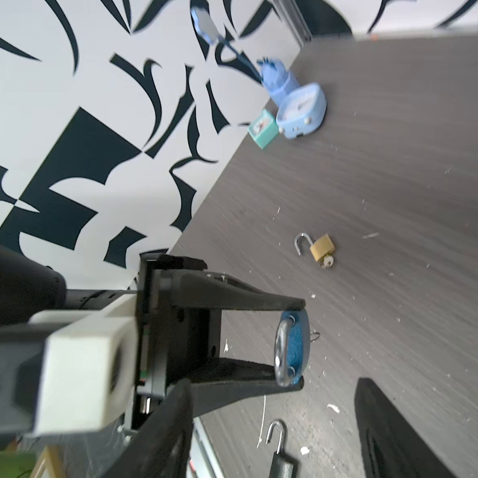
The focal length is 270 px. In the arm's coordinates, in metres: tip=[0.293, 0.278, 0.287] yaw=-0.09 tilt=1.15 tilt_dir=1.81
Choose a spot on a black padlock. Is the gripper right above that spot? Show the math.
Black padlock: at (289, 463)
Where the gripper would land: (426, 412)
Offset right in the image ≈ -0.164 m
Offset up in the image ≈ -0.045 m
Image right, in the arm's axes = (cos(yaw), sin(yaw)) = (cos(-0.09), sin(-0.09)) = (0.996, -0.090)
Image up, in the arm's axes = (-sin(yaw), cos(yaw)) = (0.090, 0.996)
Move = offset right * image right + offset up * image up = -0.164 * (0.996, -0.090) + (-0.045) * (0.090, 0.996) = (-0.167, -0.030) m
New position = tip + move = (0.293, 0.278) + (-0.167, -0.030) = (0.126, 0.248) m
Length of the move = sqrt((-0.167)^2 + (-0.030)^2) = 0.170 m
Lined up (within 0.02 m)? 0.170 >= 0.02, so no
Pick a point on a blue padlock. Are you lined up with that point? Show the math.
Blue padlock: at (291, 340)
Where the gripper would land: (426, 412)
Offset right in the image ≈ -0.024 m
Offset up in the image ≈ 0.029 m
Image right, in the arm's axes = (cos(yaw), sin(yaw)) = (cos(-0.09), sin(-0.09)) = (0.996, -0.090)
Image up, in the arm's axes = (-sin(yaw), cos(yaw)) = (0.090, 0.996)
Move = offset right * image right + offset up * image up = -0.024 * (0.996, -0.090) + 0.029 * (0.090, 0.996) = (-0.021, 0.031) m
New position = tip + move = (0.293, 0.278) + (-0.021, 0.031) = (0.272, 0.309) m
Length of the move = sqrt((-0.021)^2 + 0.031^2) = 0.037 m
Lined up (within 0.02 m)? 0.037 >= 0.02, so no
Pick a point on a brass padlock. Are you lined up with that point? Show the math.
Brass padlock: at (322, 249)
Where the gripper would land: (426, 412)
Offset right in the image ≈ -0.087 m
Offset up in the image ≈ 0.201 m
Image right, in the arm's axes = (cos(yaw), sin(yaw)) = (cos(-0.09), sin(-0.09)) = (0.996, -0.090)
Image up, in the arm's axes = (-sin(yaw), cos(yaw)) = (0.090, 0.996)
Move = offset right * image right + offset up * image up = -0.087 * (0.996, -0.090) + 0.201 * (0.090, 0.996) = (-0.069, 0.208) m
New position = tip + move = (0.293, 0.278) + (-0.069, 0.208) = (0.224, 0.486) m
Length of the move = sqrt((-0.069)^2 + 0.208^2) = 0.219 m
Lined up (within 0.02 m)? 0.219 >= 0.02, so no
